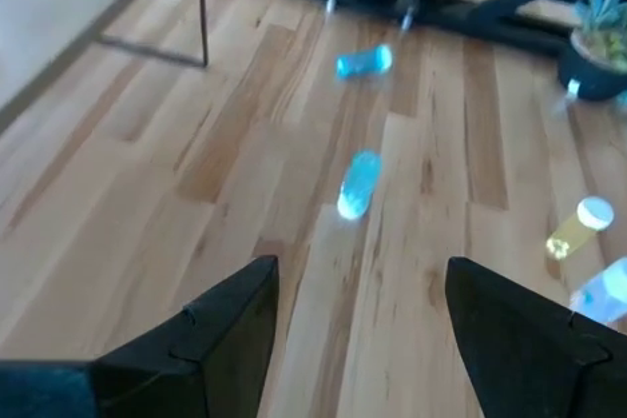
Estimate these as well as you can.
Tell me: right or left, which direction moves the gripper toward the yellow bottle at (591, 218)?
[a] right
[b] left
a

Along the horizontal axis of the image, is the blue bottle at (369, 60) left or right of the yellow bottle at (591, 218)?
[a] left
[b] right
a

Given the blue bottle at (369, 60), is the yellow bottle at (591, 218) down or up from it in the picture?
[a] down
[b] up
a

